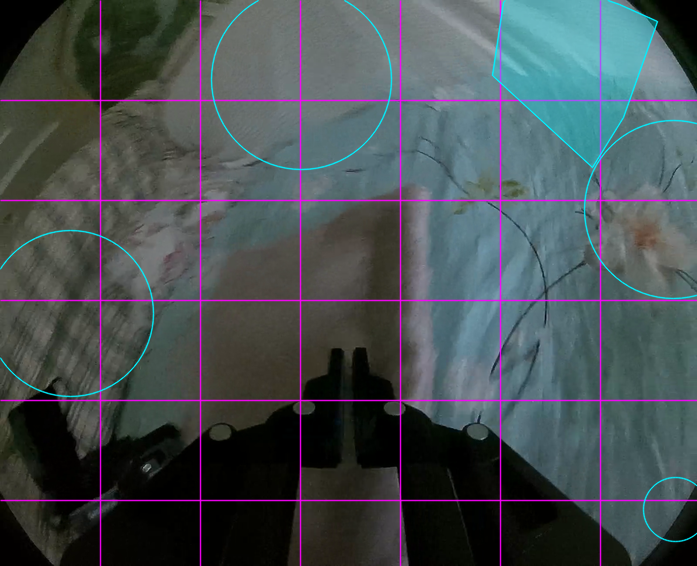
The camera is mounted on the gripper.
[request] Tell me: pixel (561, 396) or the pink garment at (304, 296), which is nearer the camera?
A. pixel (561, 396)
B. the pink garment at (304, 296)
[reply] A
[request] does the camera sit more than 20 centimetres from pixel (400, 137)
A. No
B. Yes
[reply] B
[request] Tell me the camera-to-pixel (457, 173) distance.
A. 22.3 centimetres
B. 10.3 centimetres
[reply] A
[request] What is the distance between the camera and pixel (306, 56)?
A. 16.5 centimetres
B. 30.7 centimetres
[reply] B
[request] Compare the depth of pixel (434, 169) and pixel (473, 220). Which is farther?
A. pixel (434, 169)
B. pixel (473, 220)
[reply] A
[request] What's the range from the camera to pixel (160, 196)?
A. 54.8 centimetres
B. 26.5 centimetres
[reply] A
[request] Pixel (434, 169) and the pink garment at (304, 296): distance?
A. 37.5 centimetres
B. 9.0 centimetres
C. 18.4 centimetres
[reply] C
